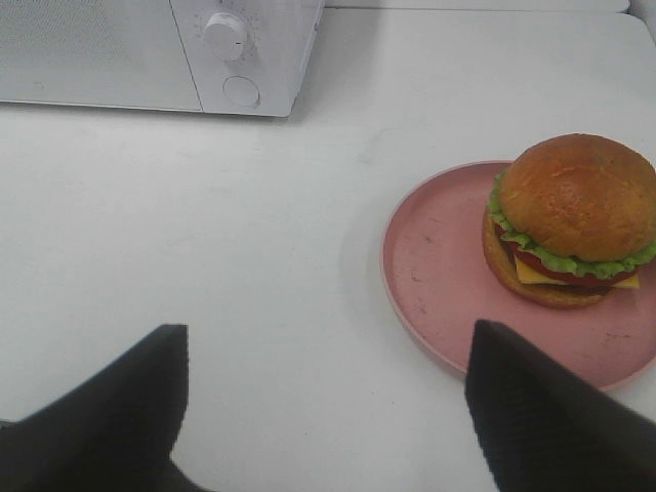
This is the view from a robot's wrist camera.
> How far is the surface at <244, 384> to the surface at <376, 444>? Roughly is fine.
~10 centimetres
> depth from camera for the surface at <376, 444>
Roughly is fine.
~32 centimetres
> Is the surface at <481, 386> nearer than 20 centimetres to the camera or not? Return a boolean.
true
